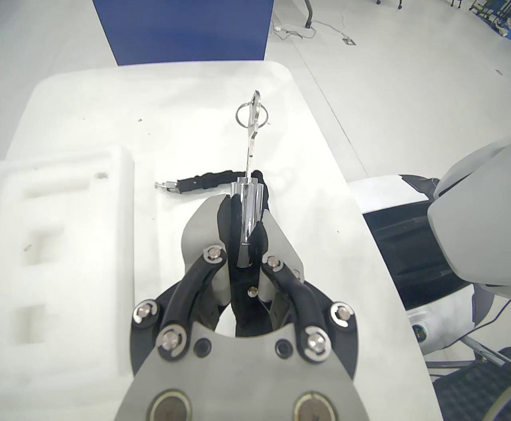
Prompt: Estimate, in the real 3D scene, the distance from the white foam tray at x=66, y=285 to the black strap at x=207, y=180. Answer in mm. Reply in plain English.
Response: A straight line from the white foam tray at x=66, y=285 to the black strap at x=207, y=180 would be 224 millimeters long.

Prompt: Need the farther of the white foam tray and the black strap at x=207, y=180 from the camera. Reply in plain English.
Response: Between the white foam tray and the black strap at x=207, y=180, the object deeper in the scene is the black strap.

